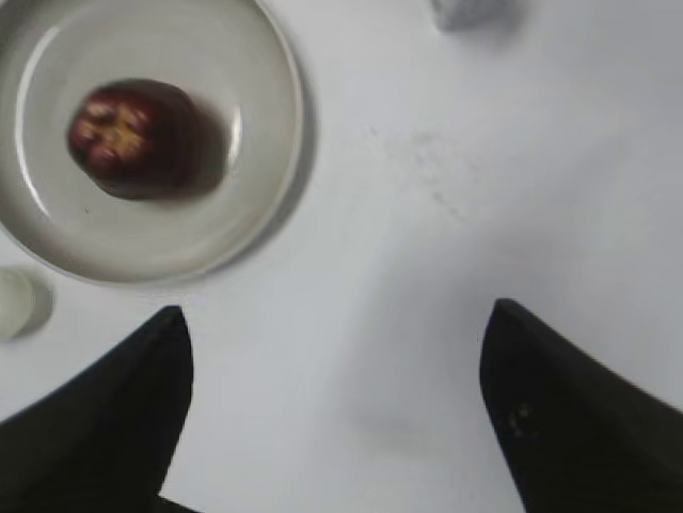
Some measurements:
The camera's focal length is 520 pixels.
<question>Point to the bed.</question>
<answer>I don't see a bed.</answer>
<question>Give a pixel on a plate, and its distance along the optical axis in millimetres.</question>
<answer><267, 97>, 328 millimeters</answer>
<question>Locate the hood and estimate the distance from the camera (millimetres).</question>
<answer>I can't tell, because I don't see any hood.</answer>
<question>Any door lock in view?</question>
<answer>No</answer>
